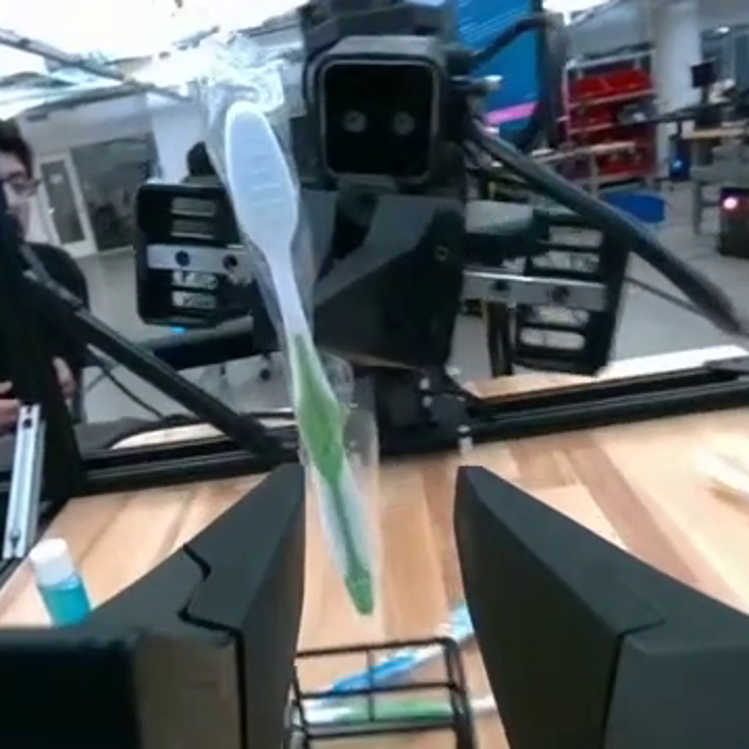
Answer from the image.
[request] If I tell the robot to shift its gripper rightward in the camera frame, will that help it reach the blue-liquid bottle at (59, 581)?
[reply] No.
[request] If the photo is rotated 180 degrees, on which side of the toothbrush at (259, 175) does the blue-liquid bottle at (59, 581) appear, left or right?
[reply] Right.
